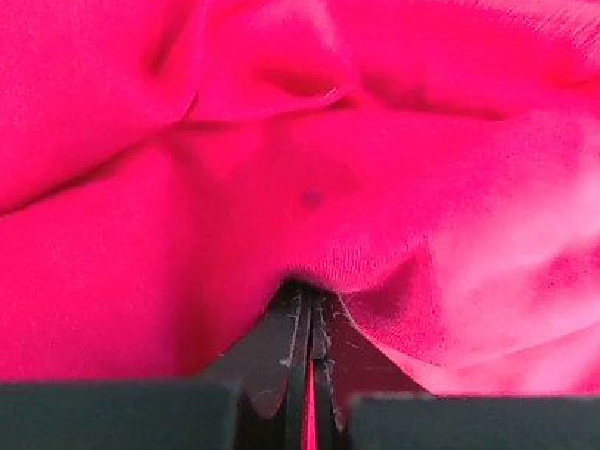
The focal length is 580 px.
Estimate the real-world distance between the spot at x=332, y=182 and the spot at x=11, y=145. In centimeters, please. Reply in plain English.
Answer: From the spot at x=332, y=182 to the spot at x=11, y=145 it is 7.6 centimetres.
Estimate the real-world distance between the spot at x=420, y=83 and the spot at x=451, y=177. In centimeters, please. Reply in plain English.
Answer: From the spot at x=420, y=83 to the spot at x=451, y=177 it is 4.0 centimetres.
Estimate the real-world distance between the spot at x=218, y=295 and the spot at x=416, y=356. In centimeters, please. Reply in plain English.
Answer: From the spot at x=218, y=295 to the spot at x=416, y=356 it is 5.8 centimetres.
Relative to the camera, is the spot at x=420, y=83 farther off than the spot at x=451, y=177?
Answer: yes
